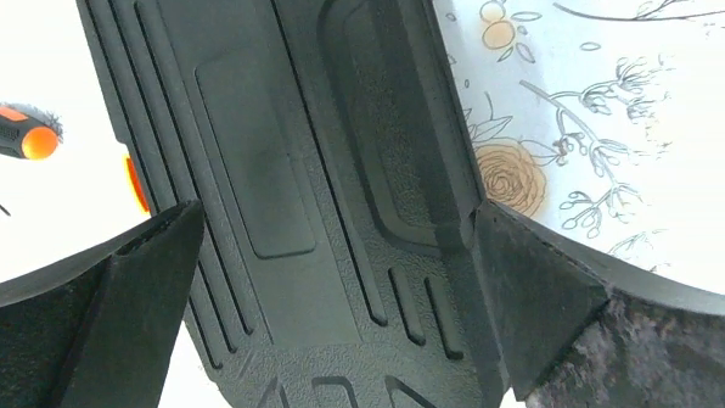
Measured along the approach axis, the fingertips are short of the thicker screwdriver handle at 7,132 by 116 mm.
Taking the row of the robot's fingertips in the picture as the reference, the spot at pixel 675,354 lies below it.
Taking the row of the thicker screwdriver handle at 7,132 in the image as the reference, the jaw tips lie below it.
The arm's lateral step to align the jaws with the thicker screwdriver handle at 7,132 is 209 mm to the left.
